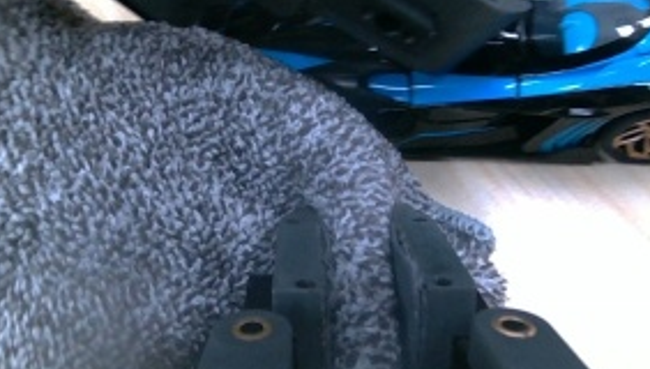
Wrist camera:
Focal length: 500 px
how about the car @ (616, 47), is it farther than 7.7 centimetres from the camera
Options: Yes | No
Yes
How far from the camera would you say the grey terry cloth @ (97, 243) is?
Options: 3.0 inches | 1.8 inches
3.0 inches
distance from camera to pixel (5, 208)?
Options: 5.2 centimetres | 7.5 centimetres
7.5 centimetres
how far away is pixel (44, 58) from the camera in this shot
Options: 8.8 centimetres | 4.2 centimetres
8.8 centimetres
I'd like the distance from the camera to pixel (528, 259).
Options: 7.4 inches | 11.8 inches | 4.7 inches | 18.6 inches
4.7 inches
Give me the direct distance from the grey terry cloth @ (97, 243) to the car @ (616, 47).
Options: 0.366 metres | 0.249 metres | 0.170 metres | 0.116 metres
0.116 metres
